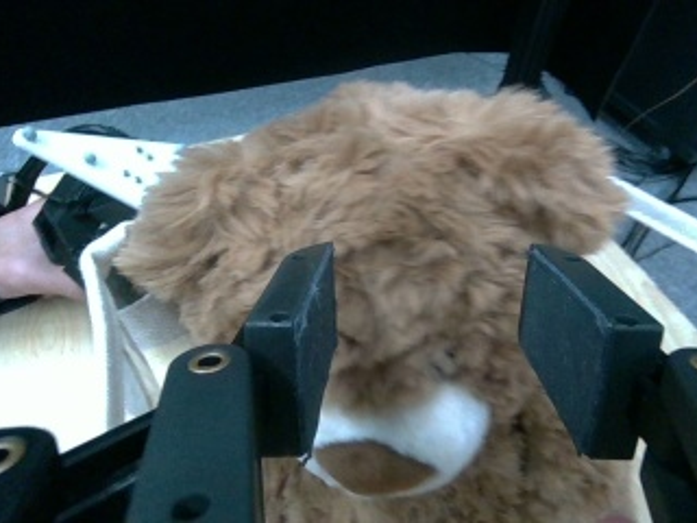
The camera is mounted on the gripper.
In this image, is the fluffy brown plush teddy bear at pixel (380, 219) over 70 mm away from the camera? yes
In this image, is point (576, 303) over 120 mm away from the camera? no
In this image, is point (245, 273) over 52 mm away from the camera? yes
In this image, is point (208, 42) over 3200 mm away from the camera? no
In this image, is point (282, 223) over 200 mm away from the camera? no
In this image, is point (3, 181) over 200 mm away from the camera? yes
